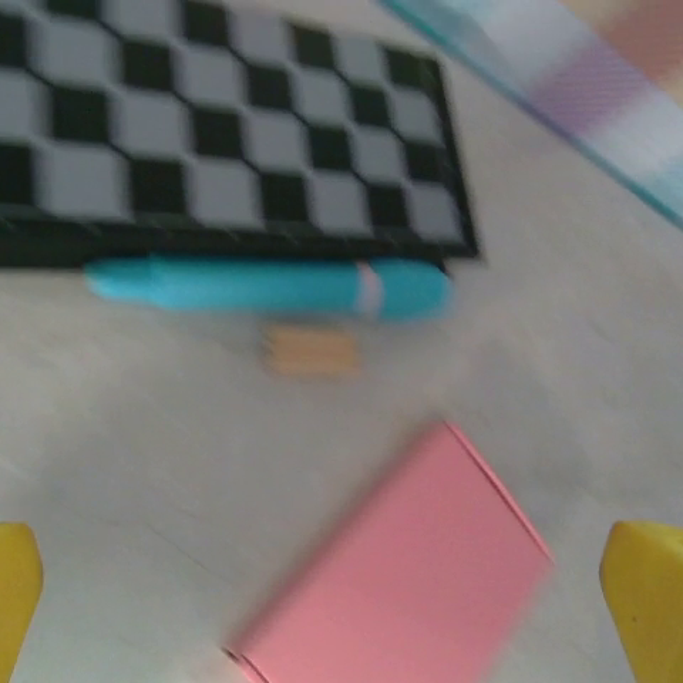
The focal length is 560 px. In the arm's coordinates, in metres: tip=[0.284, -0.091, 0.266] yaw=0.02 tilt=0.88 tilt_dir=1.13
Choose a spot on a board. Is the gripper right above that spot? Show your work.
Board: pixel (98, 128)
Spot straight below the gripper: (103, 532)
Error right in the picture ≈ -0.032 m
Error up in the picture ≈ 0.216 m
Picture right, in the arm's axes = (cos(yaw), sin(yaw)) = (cos(0.02), sin(0.02)) = (1.000, 0.020)
Picture up, in the arm's axes = (-sin(yaw), cos(yaw)) = (-0.020, 1.000)
Move = error right * picture right + error up * picture up = -0.032 * (1.000, 0.020) + 0.216 * (-0.020, 1.000) = (-0.036, 0.215) m
Target = tip + move = (0.284, -0.091) + (-0.036, 0.215) = (0.248, 0.124) m
Length of the move = sqrt((-0.036)^2 + 0.215^2) = 0.218 m
Lined up (within 0.02 m)? 0.218 >= 0.02, so no
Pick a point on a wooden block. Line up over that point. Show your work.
Wooden block: pixel (300, 352)
Spot straight below the gripper: (103, 532)
Error right in the picture ≈ 0.107 m
Error up in the picture ≈ 0.111 m
Picture right, in the arm's axes = (cos(yaw), sin(yaw)) = (cos(0.02), sin(0.02)) = (1.000, 0.020)
Picture up, in the arm's axes = (-sin(yaw), cos(yaw)) = (-0.020, 1.000)
Move = error right * picture right + error up * picture up = 0.107 * (1.000, 0.020) + 0.111 * (-0.020, 1.000) = (0.105, 0.113) m
Target = tip + move = (0.284, -0.091) + (0.105, 0.113) = (0.389, 0.022) m
Length of the move = sqrt(0.105^2 + 0.113^2) = 0.154 m
Already lined up (within 0.02 m)? 0.154 >= 0.02, so no
